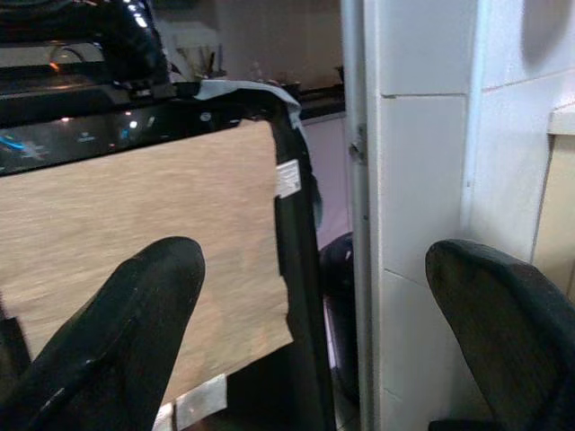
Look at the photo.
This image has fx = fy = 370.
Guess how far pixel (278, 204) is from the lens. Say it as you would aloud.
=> fifty-one centimetres
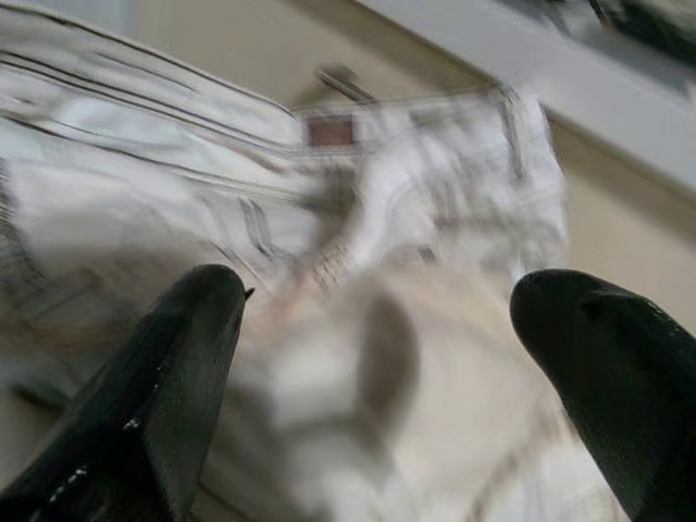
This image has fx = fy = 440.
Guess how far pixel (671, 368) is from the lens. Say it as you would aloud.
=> six centimetres
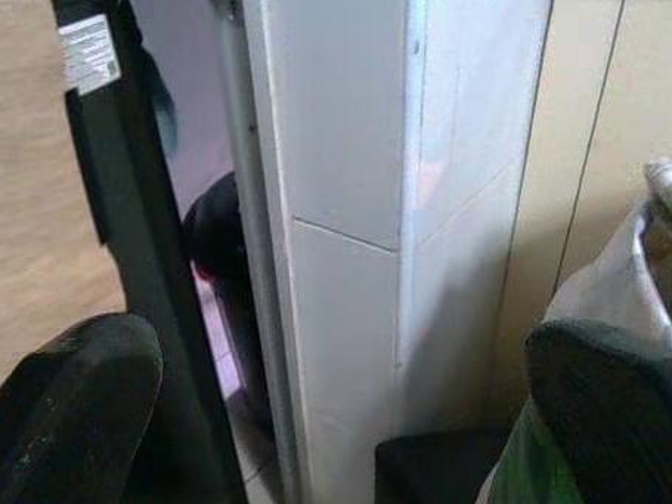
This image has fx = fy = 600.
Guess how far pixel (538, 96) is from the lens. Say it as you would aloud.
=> fifty-eight centimetres
